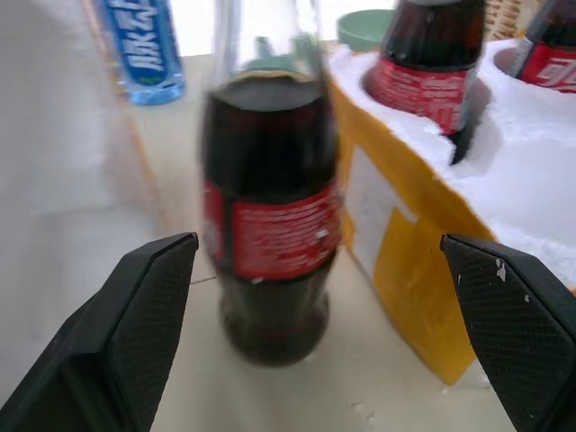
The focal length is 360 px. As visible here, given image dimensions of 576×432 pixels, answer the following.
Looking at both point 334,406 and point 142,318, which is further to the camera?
point 334,406

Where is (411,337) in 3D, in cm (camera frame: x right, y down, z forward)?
(6.7, 6.5, 19.0)

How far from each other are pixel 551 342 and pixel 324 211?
7.9 centimetres

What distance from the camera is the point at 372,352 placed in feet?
0.635

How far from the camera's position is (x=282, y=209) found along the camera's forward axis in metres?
0.119

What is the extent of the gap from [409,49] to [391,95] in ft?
0.072

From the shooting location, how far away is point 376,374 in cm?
18.5

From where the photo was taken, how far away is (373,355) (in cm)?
19.2

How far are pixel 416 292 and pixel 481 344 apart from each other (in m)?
0.083

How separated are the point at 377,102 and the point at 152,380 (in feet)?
0.523

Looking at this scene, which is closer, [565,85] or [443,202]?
[443,202]

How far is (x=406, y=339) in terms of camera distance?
0.197 meters

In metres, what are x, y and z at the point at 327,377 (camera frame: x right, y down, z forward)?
(0.021, 0.084, 0.184)

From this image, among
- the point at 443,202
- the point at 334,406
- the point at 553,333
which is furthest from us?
the point at 334,406

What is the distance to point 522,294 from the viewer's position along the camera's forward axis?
0.069 meters

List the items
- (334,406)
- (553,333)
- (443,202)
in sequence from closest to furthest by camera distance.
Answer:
1. (553,333)
2. (443,202)
3. (334,406)

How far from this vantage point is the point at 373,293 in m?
0.220

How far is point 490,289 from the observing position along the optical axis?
80 mm

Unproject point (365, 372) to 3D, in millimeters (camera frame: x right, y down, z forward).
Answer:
(41, 82, 186)

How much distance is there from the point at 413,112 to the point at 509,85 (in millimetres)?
66

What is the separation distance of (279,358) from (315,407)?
2.9 cm

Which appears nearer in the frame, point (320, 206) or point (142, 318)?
point (142, 318)

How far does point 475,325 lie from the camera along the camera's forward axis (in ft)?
0.281
